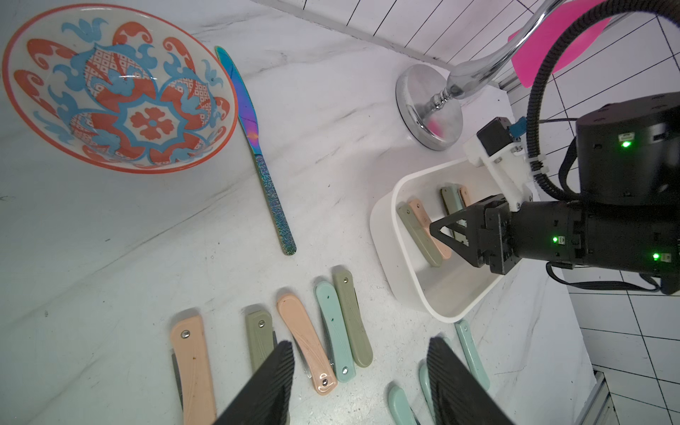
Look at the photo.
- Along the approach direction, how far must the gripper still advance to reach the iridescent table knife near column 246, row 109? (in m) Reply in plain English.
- Measured along the approach axis, the fingertips are short of the iridescent table knife near column 246, row 109 by 0.217 m.
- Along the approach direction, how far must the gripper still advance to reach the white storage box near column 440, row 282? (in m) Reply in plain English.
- Measured along the approach axis, the fingertips are short of the white storage box near column 440, row 282 by 0.209 m.
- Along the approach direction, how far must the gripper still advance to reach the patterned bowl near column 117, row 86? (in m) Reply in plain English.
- Measured along the approach axis, the fingertips are short of the patterned bowl near column 117, row 86 by 0.156 m.
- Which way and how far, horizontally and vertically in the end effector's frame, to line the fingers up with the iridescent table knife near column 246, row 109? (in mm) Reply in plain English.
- To center the iridescent table knife near column 246, row 109 on the tool axis, the gripper moves 114 mm left and 65 mm up.
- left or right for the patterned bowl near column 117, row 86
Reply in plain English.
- Horizontally, the patterned bowl near column 117, row 86 is offset from the gripper to the left.
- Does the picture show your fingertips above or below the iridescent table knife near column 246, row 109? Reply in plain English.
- The fingertips appear below the iridescent table knife near column 246, row 109 in the picture.
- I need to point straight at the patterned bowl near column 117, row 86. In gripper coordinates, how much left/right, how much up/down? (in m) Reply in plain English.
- The alignment correction needed for the patterned bowl near column 117, row 86 in the gripper frame is 0.193 m left and 0.087 m up.
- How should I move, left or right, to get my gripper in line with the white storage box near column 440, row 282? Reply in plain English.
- In this image, the white storage box near column 440, row 282 sits on the gripper's right.
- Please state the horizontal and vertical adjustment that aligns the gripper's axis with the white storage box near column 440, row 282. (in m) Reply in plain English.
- The sideways and vertical offset from the gripper's axis to the white storage box near column 440, row 282 is 0.130 m right and 0.155 m down.
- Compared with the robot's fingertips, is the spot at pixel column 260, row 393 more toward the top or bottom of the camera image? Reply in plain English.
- The spot at pixel column 260, row 393 is nearer the bottom of the camera image than the robot's fingertips.
